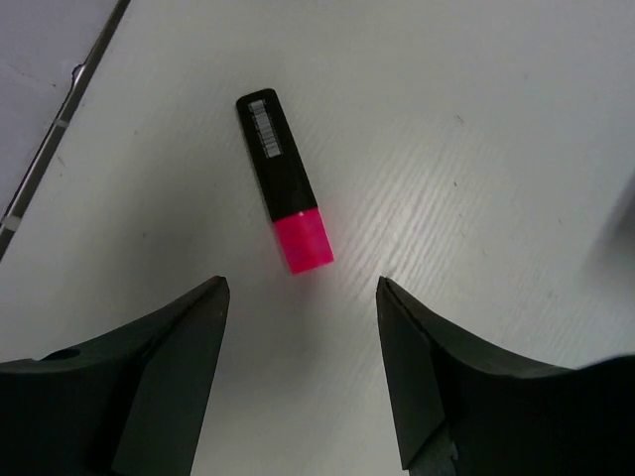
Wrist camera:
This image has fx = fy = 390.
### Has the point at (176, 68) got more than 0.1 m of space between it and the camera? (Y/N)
Y

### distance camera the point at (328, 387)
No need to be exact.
Approx. 0.24 m

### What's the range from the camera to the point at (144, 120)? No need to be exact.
Approx. 0.23 m

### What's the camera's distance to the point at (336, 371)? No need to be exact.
Approx. 0.24 m

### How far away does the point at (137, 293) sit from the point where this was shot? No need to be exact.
Approx. 0.23 m

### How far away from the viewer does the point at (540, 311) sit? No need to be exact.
Approx. 0.24 m

